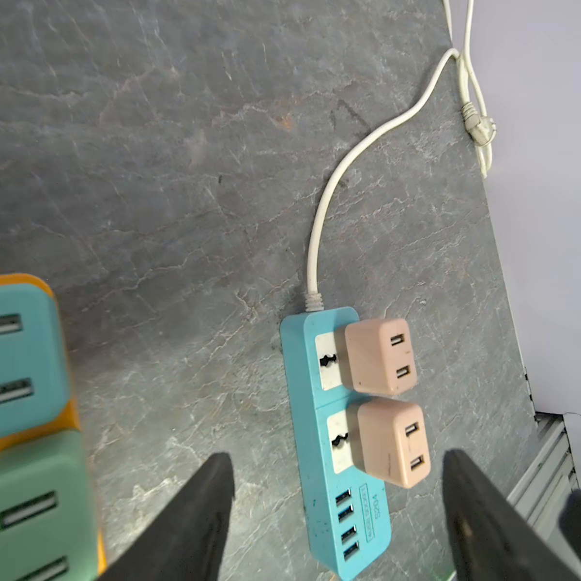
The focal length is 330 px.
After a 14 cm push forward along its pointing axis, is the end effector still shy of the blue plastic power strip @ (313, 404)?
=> no
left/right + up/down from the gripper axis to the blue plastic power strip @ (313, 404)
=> 0.9 cm to the left / 6.9 cm down
